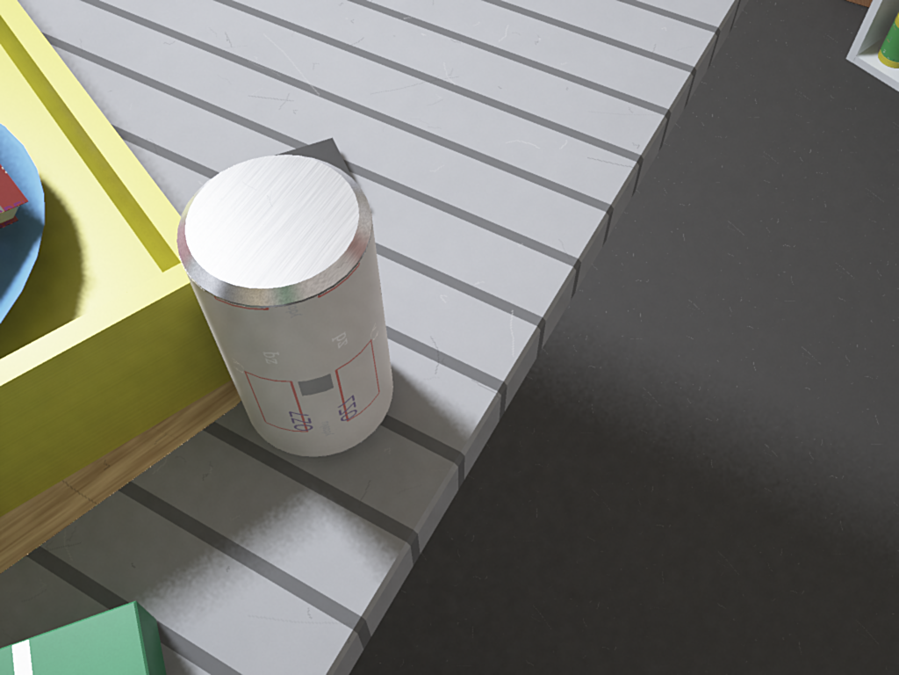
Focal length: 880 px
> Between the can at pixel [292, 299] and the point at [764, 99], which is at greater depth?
The point at [764, 99]
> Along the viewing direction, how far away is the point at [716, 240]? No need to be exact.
156 cm
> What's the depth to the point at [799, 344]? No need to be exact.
144 cm
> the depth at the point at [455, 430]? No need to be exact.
39 cm
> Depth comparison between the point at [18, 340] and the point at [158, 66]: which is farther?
The point at [158, 66]
